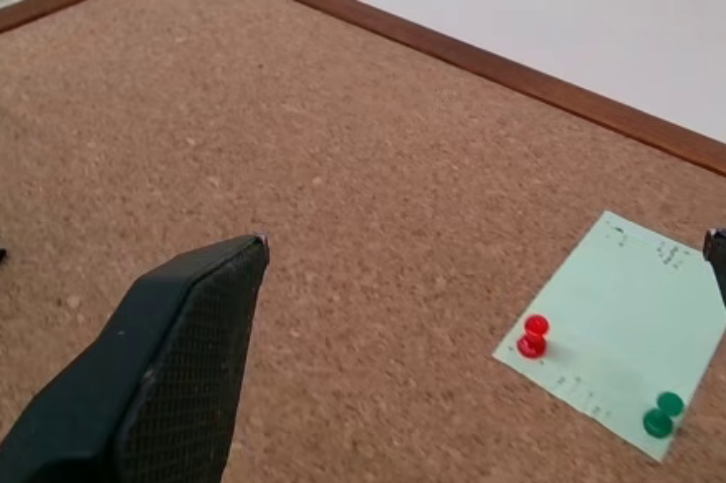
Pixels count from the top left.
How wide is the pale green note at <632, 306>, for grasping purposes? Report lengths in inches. 1.9in
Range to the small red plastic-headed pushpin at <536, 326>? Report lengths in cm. 17.2cm
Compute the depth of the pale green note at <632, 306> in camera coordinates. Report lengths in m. 0.192m
